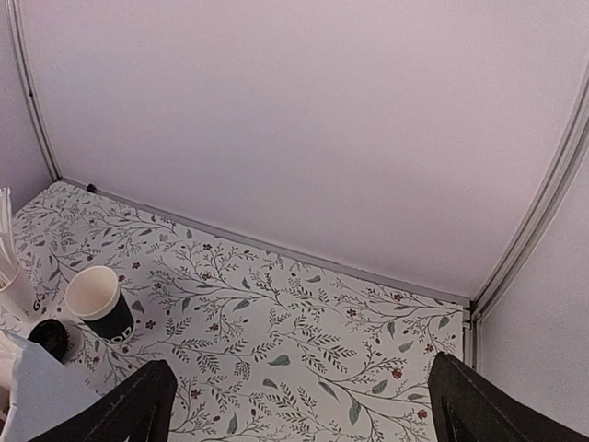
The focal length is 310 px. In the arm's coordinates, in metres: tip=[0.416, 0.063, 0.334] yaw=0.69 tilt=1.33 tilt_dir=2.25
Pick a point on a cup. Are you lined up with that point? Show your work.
Cup: pixel (95, 298)
Where the gripper would land if lowered vertically: below the picture
Gap right in the picture ≈ -0.295 m
Gap up in the picture ≈ 0.194 m
Picture right, in the arm's axes = (cos(yaw), sin(yaw)) = (cos(0.69), sin(0.69)) = (0.771, 0.637)
Picture up, in the arm's axes = (-sin(yaw), cos(yaw)) = (-0.637, 0.771)
Move = gap right × picture right + gap up × picture up = -0.295 × (0.771, 0.637) + 0.194 × (-0.637, 0.771) = (-0.351, -0.038) m
New position = tip + move = (0.416, 0.063) + (-0.351, -0.038) = (0.065, 0.025) m
Length of the move = √((-0.351)² + (-0.038)²) = 0.353 m
Lined up (within 0.02 m)? 0.353 ≥ 0.02, so no
